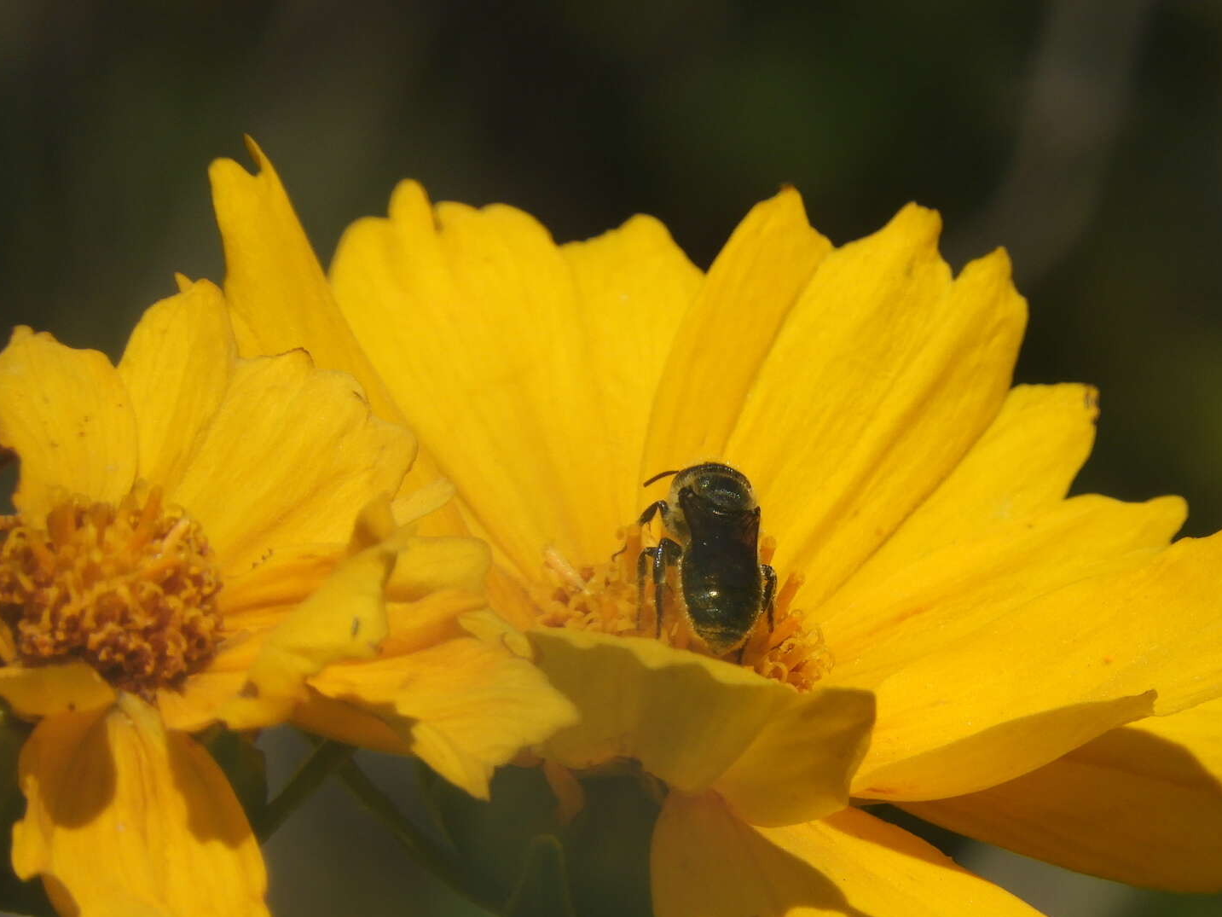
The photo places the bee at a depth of 12.1 centimeters.
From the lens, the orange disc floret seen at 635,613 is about 12.8 centimeters away.
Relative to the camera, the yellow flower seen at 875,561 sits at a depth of 13.2 centimeters.
